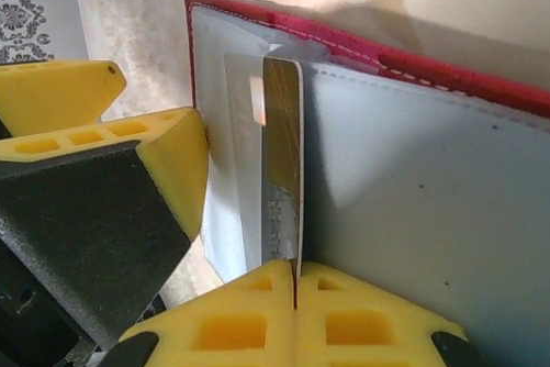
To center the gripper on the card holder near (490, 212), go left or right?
I'm going with right.
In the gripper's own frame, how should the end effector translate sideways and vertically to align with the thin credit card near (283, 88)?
It's 0.1 inches left and 1.5 inches up in the gripper's frame.
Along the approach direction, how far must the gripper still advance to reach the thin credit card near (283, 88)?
Something like 0.6 inches.
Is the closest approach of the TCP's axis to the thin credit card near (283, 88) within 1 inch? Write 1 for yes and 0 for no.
0
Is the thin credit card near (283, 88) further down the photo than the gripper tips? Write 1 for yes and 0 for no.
0.
